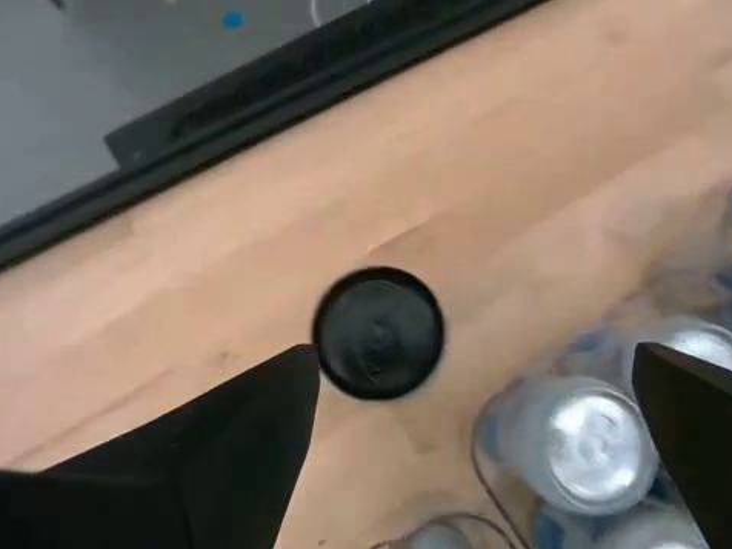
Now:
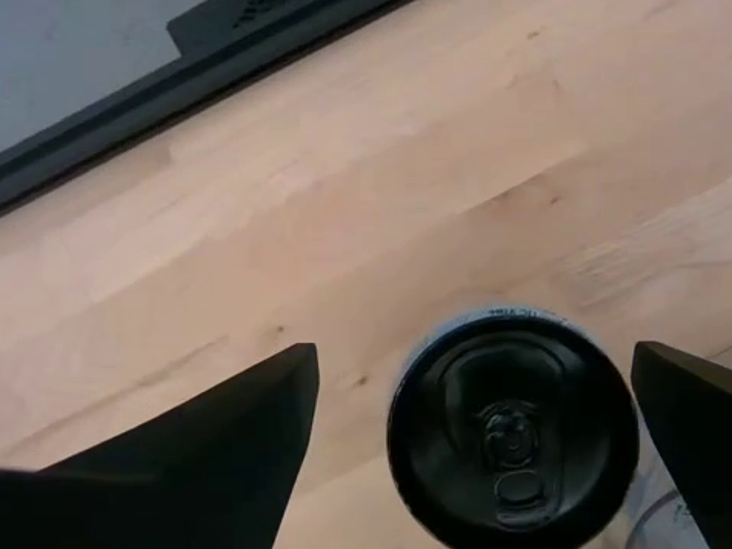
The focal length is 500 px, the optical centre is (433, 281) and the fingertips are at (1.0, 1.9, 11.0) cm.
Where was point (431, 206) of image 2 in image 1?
[334, 256]
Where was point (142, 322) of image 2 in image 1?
[109, 358]
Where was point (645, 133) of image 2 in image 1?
[483, 196]
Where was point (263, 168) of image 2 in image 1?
[204, 235]
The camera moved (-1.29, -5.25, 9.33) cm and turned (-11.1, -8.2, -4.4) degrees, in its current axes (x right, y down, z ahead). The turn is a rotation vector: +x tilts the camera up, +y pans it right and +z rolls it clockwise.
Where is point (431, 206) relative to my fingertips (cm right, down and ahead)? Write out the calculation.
Same point in image 1: (334, 256)
Lens distortion: small
With the camera's turn undone = (334, 256) rotated by (11.1, 8.2, 4.4) degrees = (411, 153)
Disparity in y = 153 - 206 = -53 px
Pixels from centre = 153 - 281 = -128 px
Depth = (focal length * move down - pixels from centre * move ahead) / disparity = (500 * (-5.25) - (-128) * 9.33) / (-53) = (-2625 - (-1194.24)) / (-53) = -1430.76 / (-53) = 27.0 cm
Right of the camera = (x - centre x) * depth / focal length = (431 - 433) * 27.0 / 500 = -0.1 cm
Down from the camera = (y - centre y) * depth / focal length = (206 - 281) * 27.0 / 500 = -4.0 cm
Offset = (right, down, depth) - fingertips = (-0.1, -4.0, 27.0) - (1.0, 1.9, 11.0) = (-1.1, -5.9, 16.0) cm
Between the fingers? no
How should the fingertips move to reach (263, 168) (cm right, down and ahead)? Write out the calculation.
Same point in image 1: (204, 235)
Lens distortion: small
With the camera's turn undone = (204, 235) rotated by (11.1, 8.2, 4.4) degrees = (286, 125)
Disparity in y = 125 - 168 = -43 px
Pixels from centre = 125 - 281 = -156 px
Depth = (focal length * move down - pixels from centre * move ahead) / disparity = (500 * (-5.25) - (-156) * 9.33) / (-43) = (-2625 - (-1455.48)) / (-43) = -1169.52 / (-43) = 27.2 cm
Right of the camera = (x - centre x) * depth / focal length = (263 - 433) * 27.2 / 500 = -9.2 cm
Down from the camera = (y - centre y) * depth / focal length = (168 - 281) * 27.2 / 500 = -6.1 cm
Offset = (right, down, depth) - fingertips = (-9.2, -6.1, 27.2) - (1.0, 1.9, 11.0) = (-10.2, -8.0, 16.2) cm
Between the fingers? no
